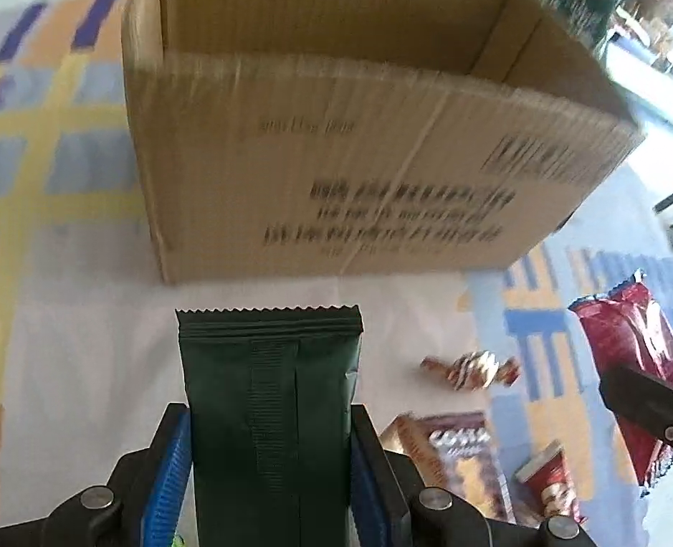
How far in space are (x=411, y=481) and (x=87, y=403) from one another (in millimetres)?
177

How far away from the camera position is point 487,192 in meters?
0.20

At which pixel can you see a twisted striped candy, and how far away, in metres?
(468, 371), 0.236 metres

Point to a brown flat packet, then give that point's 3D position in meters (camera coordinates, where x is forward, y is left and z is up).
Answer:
(457,456), at (0.212, -0.066, -0.094)

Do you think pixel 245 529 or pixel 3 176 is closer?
pixel 245 529

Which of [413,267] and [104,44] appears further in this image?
[104,44]

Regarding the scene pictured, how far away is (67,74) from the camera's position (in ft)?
0.97

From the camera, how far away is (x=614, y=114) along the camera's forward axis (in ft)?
0.62

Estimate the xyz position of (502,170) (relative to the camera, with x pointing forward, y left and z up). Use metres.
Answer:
(0.179, -0.073, 0.045)

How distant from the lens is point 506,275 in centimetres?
29.6

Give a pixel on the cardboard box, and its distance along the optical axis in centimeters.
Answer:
[342, 119], 14.0 centimeters

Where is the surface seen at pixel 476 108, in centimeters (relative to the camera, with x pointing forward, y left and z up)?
(14.3, -5.1, 5.8)

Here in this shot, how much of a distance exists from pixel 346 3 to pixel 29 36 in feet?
1.07

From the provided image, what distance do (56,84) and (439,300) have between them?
341 mm

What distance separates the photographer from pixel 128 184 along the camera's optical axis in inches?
10.09

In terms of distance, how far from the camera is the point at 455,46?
0.28 metres

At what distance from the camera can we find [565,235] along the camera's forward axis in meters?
0.33

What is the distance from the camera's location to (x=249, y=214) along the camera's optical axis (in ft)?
0.59

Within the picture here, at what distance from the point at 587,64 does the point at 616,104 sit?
31 millimetres

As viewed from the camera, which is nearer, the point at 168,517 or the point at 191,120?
the point at 168,517

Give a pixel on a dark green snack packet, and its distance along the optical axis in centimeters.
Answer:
(271, 463), 10.4 centimeters
